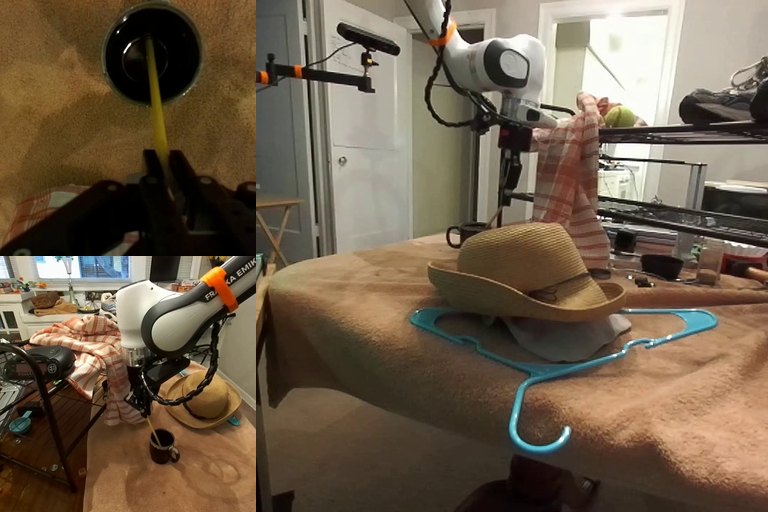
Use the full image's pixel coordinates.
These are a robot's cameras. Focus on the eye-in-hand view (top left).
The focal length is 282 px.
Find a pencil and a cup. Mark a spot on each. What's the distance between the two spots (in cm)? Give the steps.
Pencil: at (156, 107), depth ≈ 19.2 cm
Cup: at (198, 54), depth ≈ 20.4 cm
Difference in the image plane ≈ 5.1 cm
Depth difference = 20.4 − 19.2 = 1.2 cm
Straight-line distance = √(difference in the image plane² + depth difference²) = √(5.1² + 1.2²) = 5.2 cm
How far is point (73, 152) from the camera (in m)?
0.315
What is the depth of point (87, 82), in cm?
29.6
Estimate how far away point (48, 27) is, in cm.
28.6
